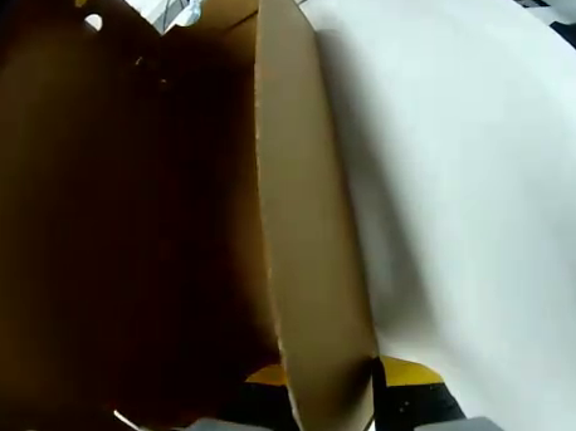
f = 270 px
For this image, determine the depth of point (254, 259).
16.9 centimeters
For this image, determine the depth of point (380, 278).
12.9 centimeters
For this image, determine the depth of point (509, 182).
10.0 centimeters
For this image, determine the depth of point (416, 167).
13.0 centimeters
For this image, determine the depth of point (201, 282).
18.3 centimeters
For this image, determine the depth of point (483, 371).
8.7 centimeters
